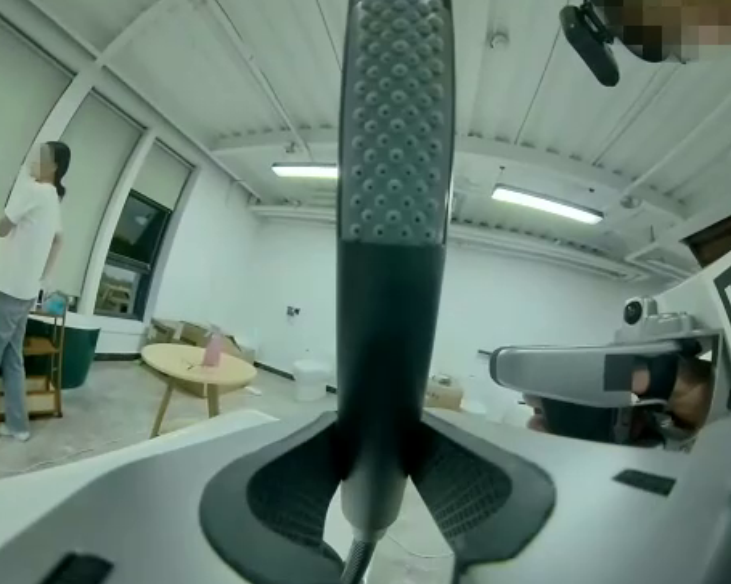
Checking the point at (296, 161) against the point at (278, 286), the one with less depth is the point at (296, 161).
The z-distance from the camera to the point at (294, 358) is 3.34 m.
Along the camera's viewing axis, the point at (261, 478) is 0.06 m out.
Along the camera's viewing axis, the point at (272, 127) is 2.17 m out.
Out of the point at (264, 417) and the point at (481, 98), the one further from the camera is the point at (481, 98).
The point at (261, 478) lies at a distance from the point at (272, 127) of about 2.90 m.
